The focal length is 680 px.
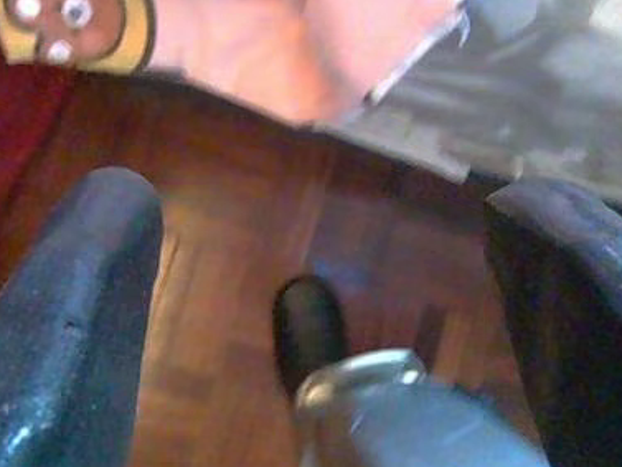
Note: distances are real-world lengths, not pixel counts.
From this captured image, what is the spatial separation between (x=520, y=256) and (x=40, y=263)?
0.201ft

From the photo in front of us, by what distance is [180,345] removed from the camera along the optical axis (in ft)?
2.19

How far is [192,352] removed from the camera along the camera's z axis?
668 mm

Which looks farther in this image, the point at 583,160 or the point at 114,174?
the point at 583,160

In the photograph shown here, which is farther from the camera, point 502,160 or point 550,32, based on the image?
point 502,160

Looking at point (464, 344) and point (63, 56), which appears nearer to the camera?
point (63, 56)

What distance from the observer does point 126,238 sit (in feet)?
0.26

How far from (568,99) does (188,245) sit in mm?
418

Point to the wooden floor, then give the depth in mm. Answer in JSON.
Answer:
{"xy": [241, 273], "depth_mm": 667}

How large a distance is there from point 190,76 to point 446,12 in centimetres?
12.8

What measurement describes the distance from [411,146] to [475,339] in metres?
0.30

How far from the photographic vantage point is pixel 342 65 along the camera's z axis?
22.9 centimetres

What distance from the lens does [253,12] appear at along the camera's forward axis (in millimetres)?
256

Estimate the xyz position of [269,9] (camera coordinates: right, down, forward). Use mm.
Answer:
(-16, -87, 251)

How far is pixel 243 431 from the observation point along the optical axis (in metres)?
0.68

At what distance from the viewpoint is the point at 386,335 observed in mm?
680

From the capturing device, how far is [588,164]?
16.11 inches

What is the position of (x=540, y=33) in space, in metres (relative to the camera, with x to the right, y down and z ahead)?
(0.101, -0.088, 0.290)
